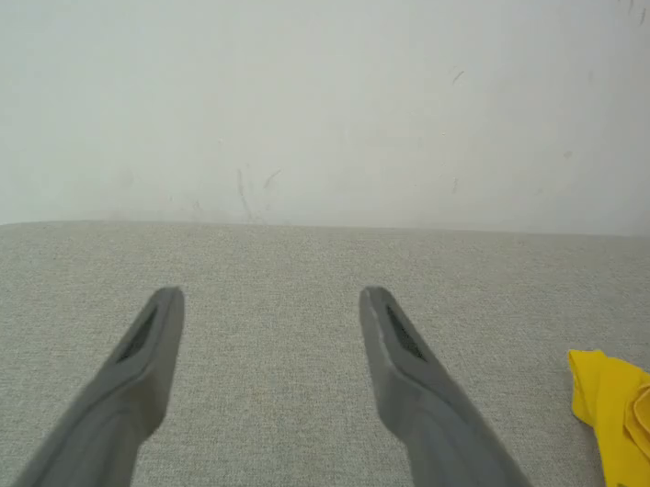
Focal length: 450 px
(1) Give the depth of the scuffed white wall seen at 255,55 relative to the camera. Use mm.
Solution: about 472 millimeters
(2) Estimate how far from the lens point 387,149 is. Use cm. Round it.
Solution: about 54 centimeters
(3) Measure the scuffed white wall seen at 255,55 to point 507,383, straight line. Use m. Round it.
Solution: about 0.39 meters
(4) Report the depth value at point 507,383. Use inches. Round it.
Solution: about 10 inches
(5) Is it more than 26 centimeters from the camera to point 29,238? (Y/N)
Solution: Y
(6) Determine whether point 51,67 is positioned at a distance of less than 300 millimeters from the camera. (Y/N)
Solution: N
